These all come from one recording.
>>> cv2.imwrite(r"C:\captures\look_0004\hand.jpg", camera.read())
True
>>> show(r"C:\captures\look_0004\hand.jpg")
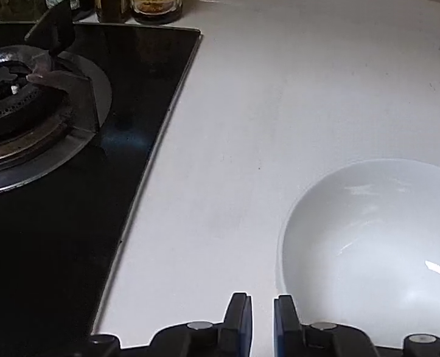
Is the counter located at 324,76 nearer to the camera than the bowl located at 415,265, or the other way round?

Pretty sure it's the bowl.

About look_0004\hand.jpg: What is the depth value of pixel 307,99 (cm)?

Close to 42.0 cm.

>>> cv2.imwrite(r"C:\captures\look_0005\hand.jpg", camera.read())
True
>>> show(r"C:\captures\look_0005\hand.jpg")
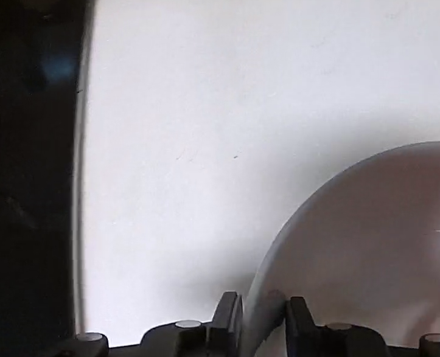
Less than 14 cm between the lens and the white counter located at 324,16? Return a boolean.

False

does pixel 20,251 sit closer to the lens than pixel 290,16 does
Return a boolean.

True

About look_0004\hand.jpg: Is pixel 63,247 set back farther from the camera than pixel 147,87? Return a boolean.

False

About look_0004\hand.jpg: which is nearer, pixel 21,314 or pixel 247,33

The closer one is pixel 21,314.

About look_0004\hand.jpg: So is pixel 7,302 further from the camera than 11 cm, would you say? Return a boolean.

True

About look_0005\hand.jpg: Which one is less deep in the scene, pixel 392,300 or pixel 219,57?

It looks like pixel 392,300 is nearer.

